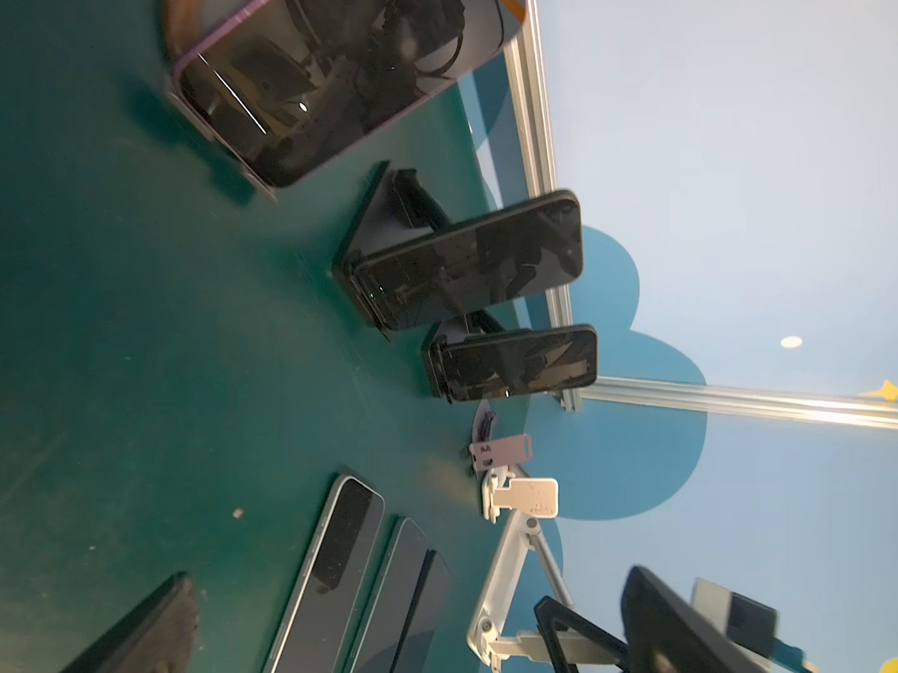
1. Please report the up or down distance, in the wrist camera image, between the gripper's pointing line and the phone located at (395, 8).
Up 11.7cm.
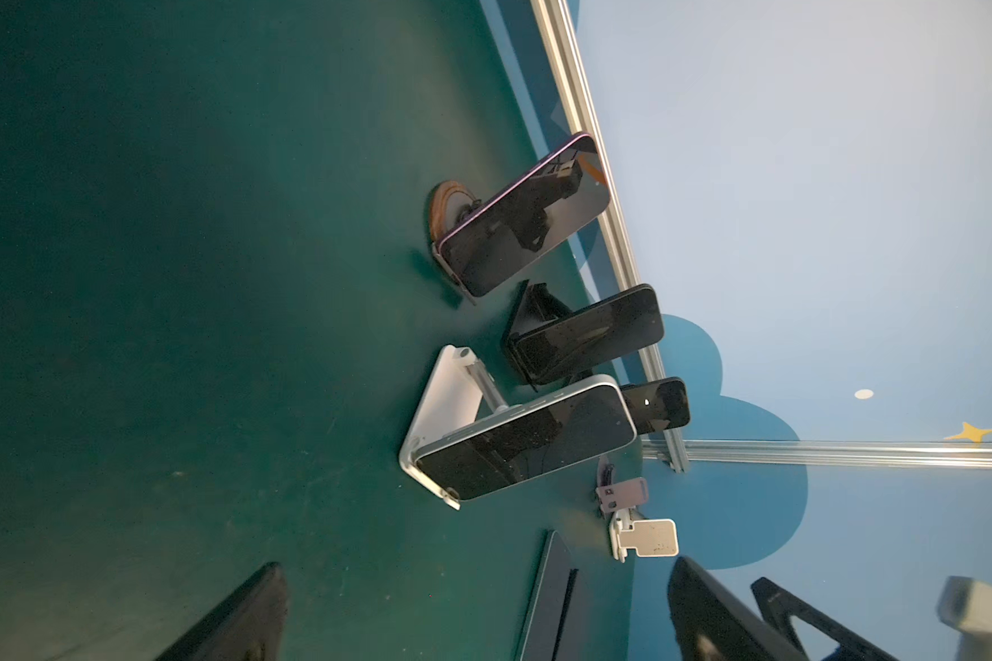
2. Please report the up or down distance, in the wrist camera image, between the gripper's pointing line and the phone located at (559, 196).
Up 5.0cm.
